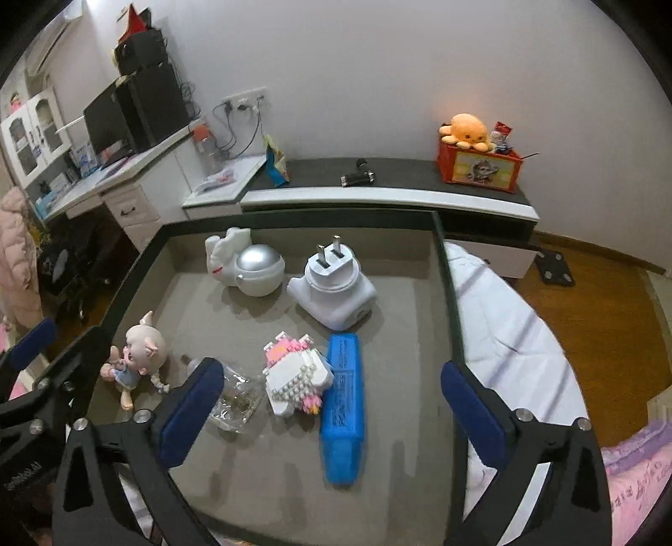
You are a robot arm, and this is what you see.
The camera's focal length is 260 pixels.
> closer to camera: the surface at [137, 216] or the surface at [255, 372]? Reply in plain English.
Of the two, the surface at [137, 216] and the surface at [255, 372], the one nearest the camera is the surface at [255, 372].
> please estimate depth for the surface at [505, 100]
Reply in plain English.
In camera coordinates, the surface at [505, 100] has a depth of 0.680 m.
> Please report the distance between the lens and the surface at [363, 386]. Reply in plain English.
The depth at the surface at [363, 386] is 0.160 m.
